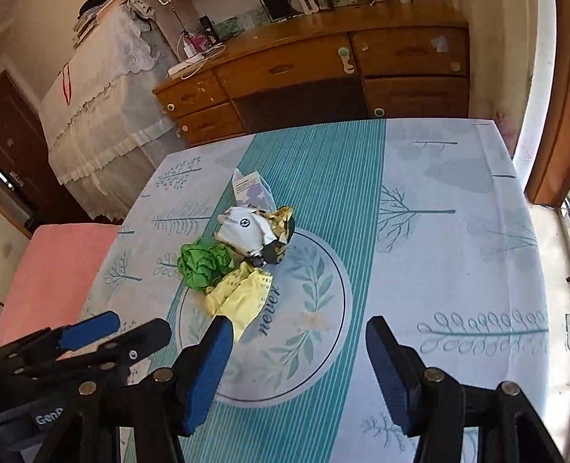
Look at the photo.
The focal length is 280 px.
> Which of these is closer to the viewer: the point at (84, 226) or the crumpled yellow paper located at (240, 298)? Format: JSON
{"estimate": "crumpled yellow paper located at (240, 298)"}
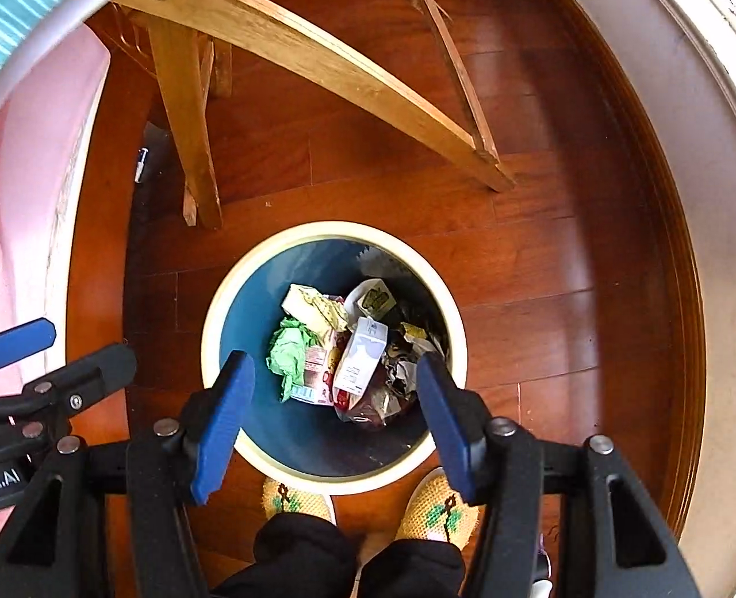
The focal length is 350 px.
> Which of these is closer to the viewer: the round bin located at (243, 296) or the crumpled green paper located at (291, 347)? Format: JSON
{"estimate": "round bin"}
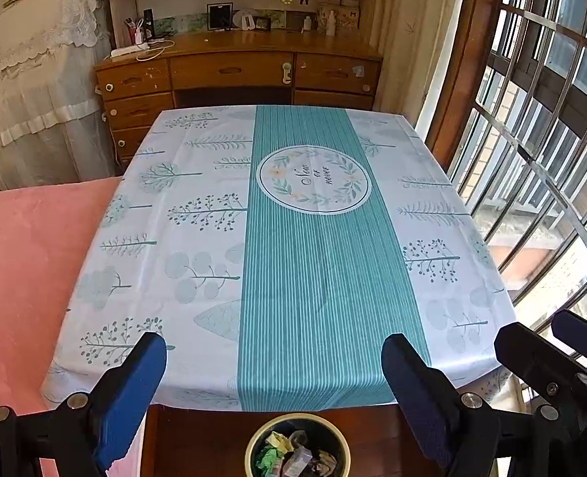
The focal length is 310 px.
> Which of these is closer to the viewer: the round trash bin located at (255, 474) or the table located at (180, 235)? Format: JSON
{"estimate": "table"}
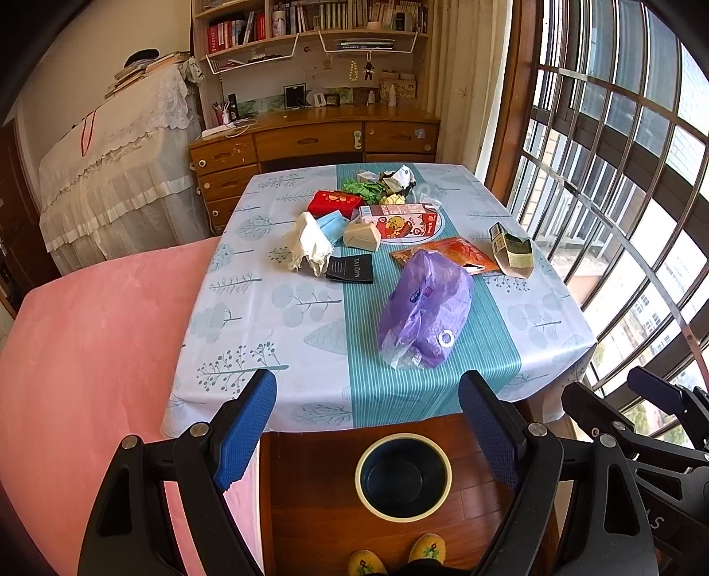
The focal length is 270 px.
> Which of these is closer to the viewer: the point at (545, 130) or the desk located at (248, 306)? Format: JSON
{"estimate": "desk located at (248, 306)"}
